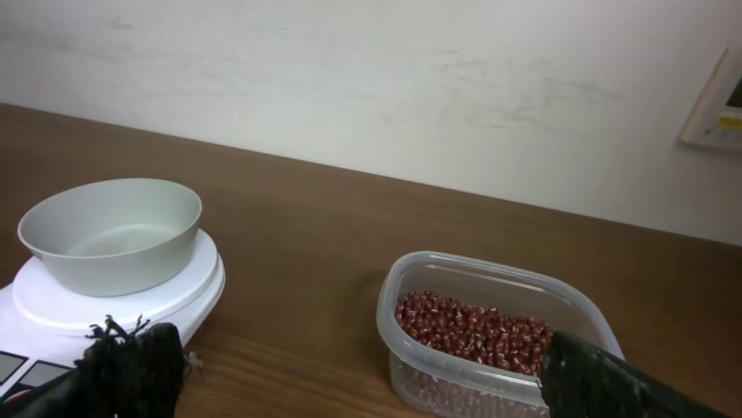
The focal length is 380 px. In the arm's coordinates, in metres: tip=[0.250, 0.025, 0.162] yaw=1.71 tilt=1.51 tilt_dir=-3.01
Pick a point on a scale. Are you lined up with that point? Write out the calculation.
Scale: at (48, 314)
Going straight down, the gripper lands: below the picture
Gap right in the picture: about -0.211 m
Gap up in the picture: about 0.128 m
Picture right, in the arm's axes = (cos(yaw), sin(yaw)) = (cos(1.71), sin(1.71)) = (-0.139, 0.990)
Picture up, in the arm's axes = (-sin(yaw), cos(yaw)) = (-0.990, -0.139)
Move = gap right * picture right + gap up * picture up = -0.211 * (-0.139, 0.990) + 0.128 * (-0.990, -0.139) = (-0.097, -0.227) m
Goal = tip + move = (0.250, 0.025) + (-0.097, -0.227) = (0.153, -0.202) m
Length of the move = sqrt((-0.097)^2 + (-0.227)^2) = 0.247 m
Lined up (within 0.02 m)? 0.247 >= 0.02, so no
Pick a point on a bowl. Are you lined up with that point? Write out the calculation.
Bowl: at (109, 232)
Going straight down, the gripper lands: below the picture
Gap right in the picture: about -0.220 m
Gap up in the picture: about 0.216 m
Picture right, in the arm's axes = (cos(yaw), sin(yaw)) = (cos(1.71), sin(1.71)) = (-0.139, 0.990)
Picture up, in the arm's axes = (-sin(yaw), cos(yaw)) = (-0.990, -0.139)
Move = gap right * picture right + gap up * picture up = -0.220 * (-0.139, 0.990) + 0.216 * (-0.990, -0.139) = (-0.183, -0.248) m
Goal = tip + move = (0.250, 0.025) + (-0.183, -0.248) = (0.067, -0.223) m
Length of the move = sqrt((-0.183)^2 + (-0.248)^2) = 0.308 m
Lined up (within 0.02 m)? 0.308 >= 0.02, so no
